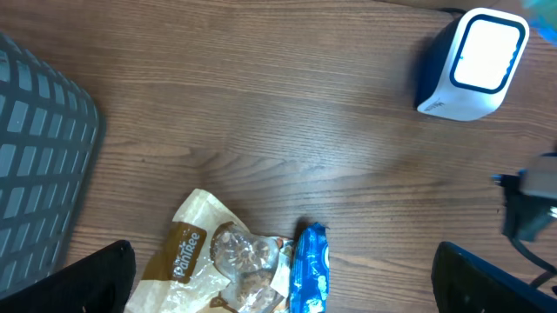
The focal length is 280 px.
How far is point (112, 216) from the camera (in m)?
0.383
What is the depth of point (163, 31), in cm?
40.1
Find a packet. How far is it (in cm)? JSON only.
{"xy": [218, 272], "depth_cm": 34.9}
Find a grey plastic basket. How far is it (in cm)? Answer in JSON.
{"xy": [50, 118], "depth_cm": 26.8}
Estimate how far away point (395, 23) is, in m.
0.419
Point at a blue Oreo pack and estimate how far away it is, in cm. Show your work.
Position in the image: (310, 266)
Endpoints: (292, 268), (328, 268)
Size in pixels = 328 − 292 = 36 px
Real size ≈ 4.5 cm
Distance = focal length × real size ÷ size in pixels = 280 × 4.5 ÷ 36 = 35.0 cm
